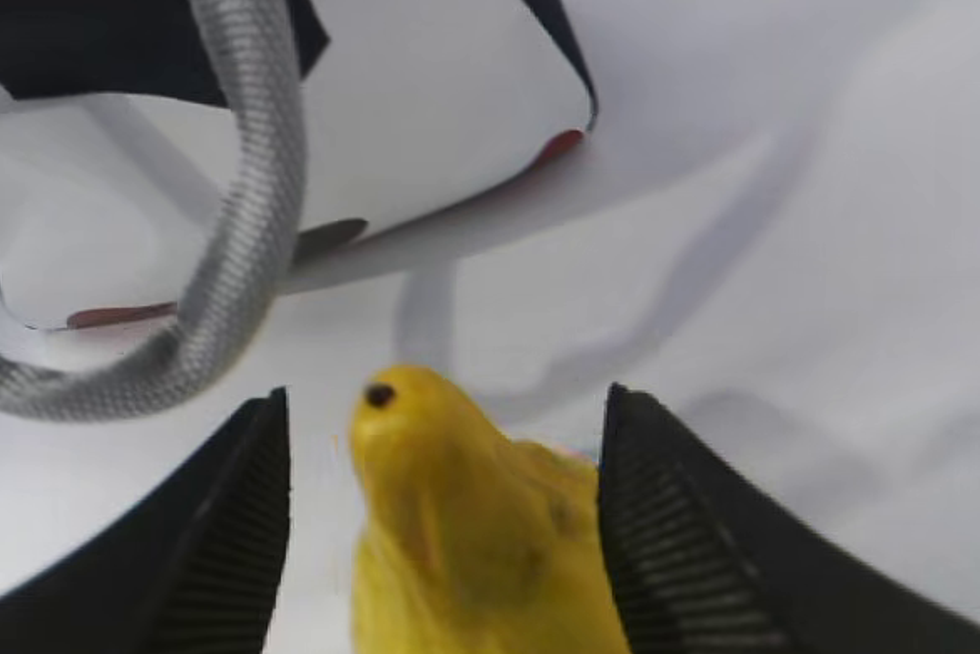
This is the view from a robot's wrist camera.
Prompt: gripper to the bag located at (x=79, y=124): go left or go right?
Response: left

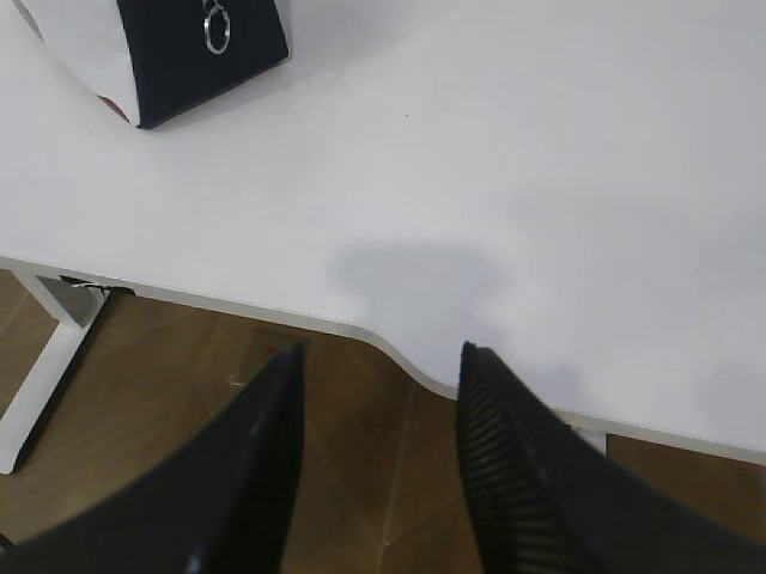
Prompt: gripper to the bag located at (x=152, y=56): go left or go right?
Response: left

